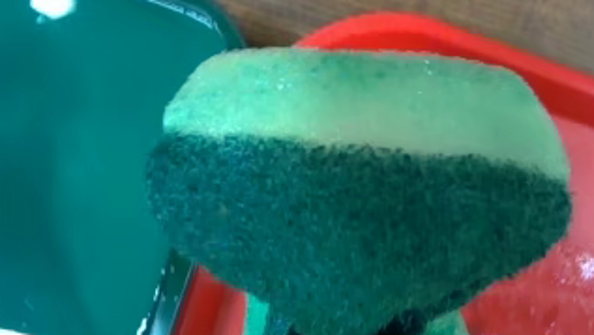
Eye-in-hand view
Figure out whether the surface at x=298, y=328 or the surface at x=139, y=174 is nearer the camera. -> The surface at x=298, y=328
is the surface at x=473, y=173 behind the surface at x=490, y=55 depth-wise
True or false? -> False
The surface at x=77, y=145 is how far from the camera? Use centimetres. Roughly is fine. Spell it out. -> Nineteen centimetres
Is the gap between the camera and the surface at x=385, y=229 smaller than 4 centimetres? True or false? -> False
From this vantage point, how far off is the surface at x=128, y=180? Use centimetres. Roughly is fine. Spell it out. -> Twenty centimetres
